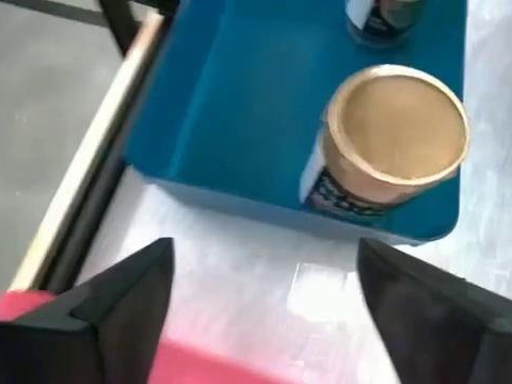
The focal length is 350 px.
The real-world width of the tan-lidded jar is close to 2.1 inches.
